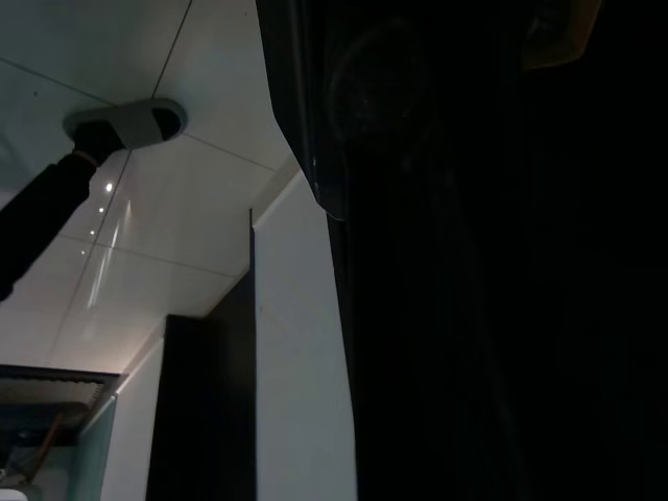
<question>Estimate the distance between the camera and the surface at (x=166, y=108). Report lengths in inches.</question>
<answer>34.9</answer>
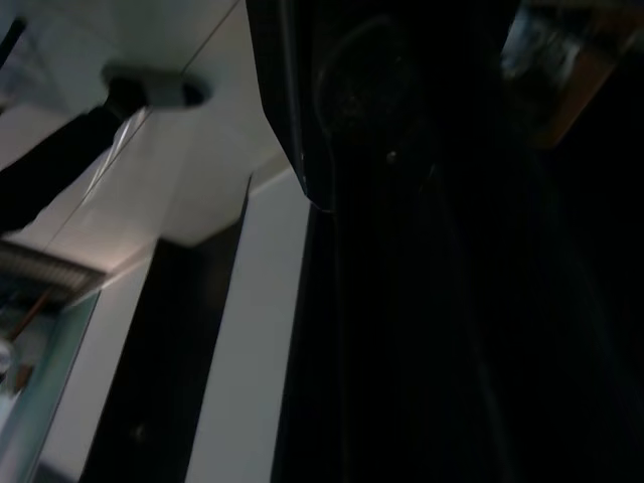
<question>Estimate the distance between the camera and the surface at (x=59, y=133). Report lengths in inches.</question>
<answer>34.6</answer>
